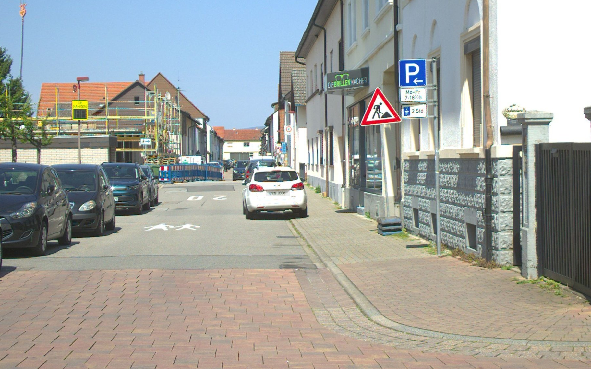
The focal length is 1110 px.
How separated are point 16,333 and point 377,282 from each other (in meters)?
5.59

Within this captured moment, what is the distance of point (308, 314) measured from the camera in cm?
1155

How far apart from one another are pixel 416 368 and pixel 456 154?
387 inches

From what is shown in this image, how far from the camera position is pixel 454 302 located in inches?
463

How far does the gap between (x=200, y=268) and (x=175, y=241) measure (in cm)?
623

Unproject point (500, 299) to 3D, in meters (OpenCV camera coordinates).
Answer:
(2.15, 1.19, 11.63)

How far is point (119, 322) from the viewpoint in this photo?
10.8 m

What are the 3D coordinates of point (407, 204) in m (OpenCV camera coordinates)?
(2.61, 0.47, 25.96)

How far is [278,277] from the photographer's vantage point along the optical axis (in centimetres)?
1579

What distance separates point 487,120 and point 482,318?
20.3ft

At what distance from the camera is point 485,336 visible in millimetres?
9524

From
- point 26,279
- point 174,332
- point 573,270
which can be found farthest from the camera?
point 26,279

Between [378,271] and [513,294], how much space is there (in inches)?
148

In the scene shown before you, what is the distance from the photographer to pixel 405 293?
1280cm

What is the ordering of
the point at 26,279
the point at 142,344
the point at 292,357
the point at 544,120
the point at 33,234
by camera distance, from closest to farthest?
the point at 292,357, the point at 142,344, the point at 544,120, the point at 26,279, the point at 33,234

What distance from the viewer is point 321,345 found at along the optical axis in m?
9.46

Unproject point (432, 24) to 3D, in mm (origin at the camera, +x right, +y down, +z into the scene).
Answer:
(2471, -2872, 20065)

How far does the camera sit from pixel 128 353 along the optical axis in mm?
8922

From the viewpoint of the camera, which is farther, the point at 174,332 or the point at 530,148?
the point at 530,148

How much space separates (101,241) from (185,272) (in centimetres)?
754

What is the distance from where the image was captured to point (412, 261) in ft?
55.1

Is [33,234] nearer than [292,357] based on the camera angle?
No
